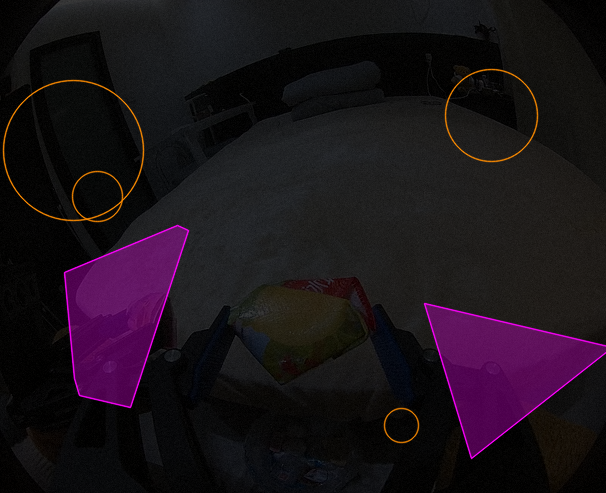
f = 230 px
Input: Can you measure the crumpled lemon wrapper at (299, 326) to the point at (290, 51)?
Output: ~213.3 centimeters.
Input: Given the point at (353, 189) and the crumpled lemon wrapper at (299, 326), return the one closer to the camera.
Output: The crumpled lemon wrapper at (299, 326).
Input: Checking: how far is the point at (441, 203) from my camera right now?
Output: ~30.0 centimeters.
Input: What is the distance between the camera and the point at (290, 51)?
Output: ~139.8 centimeters.
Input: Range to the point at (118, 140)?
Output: ~117.7 centimeters.
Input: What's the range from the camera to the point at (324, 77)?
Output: ~120.4 centimeters.
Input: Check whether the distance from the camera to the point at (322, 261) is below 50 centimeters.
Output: Yes.
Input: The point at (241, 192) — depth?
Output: ~49.4 centimeters.
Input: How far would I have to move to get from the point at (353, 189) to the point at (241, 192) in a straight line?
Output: ~25.0 centimeters.
